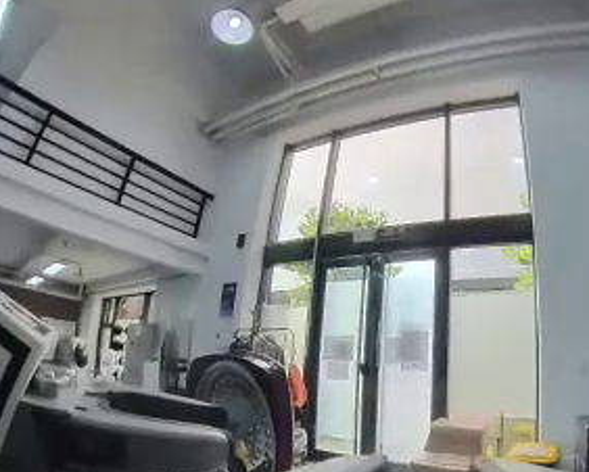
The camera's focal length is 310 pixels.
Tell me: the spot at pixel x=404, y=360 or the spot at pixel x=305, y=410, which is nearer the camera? Pretty sure it's the spot at pixel x=404, y=360.
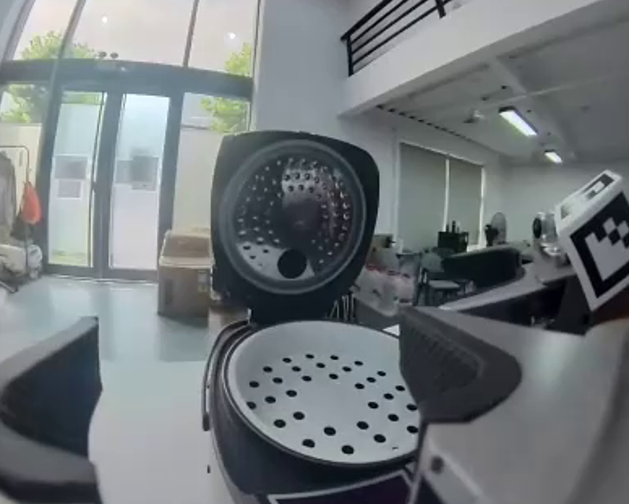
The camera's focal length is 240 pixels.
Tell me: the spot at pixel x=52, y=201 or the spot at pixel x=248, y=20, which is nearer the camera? Pretty sure it's the spot at pixel x=52, y=201.
